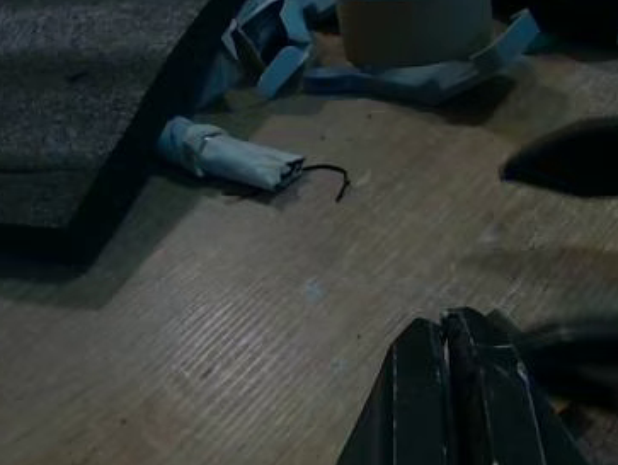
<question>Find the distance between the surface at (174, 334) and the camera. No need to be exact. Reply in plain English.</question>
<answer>Relative to the camera, the surface at (174, 334) sits at a depth of 24 cm.</answer>
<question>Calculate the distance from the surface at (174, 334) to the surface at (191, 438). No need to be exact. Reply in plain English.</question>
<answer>The real-world distance between the surface at (174, 334) and the surface at (191, 438) is approximately 4 cm.</answer>
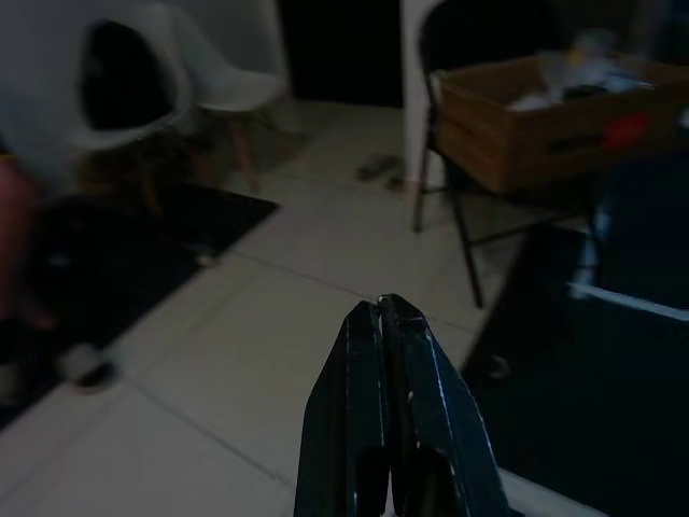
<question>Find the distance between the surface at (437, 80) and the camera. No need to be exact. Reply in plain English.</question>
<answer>Relative to the camera, the surface at (437, 80) sits at a depth of 107 cm.</answer>
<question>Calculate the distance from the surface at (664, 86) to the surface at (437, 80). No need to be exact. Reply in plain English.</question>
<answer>The real-world distance between the surface at (664, 86) and the surface at (437, 80) is approximately 47 cm.</answer>
